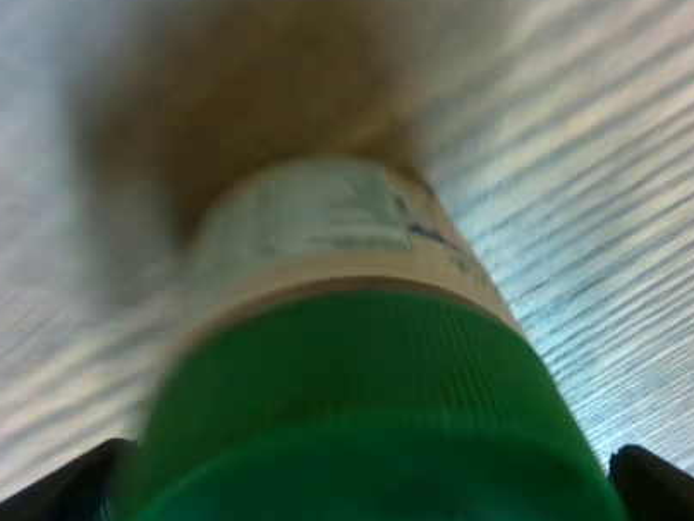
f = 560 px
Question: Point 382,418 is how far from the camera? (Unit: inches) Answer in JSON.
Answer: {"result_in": 2.5}

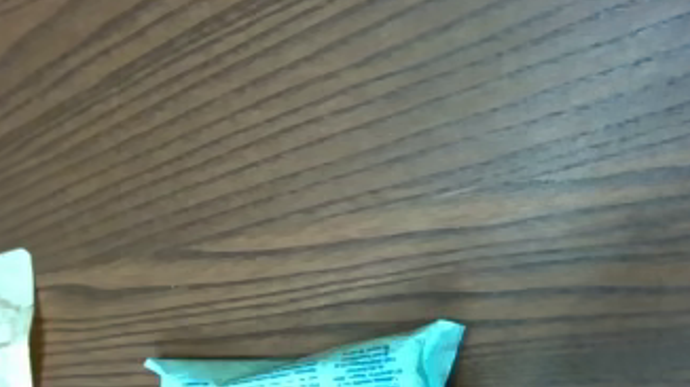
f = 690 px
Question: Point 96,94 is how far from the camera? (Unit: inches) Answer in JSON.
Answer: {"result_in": 11.5}

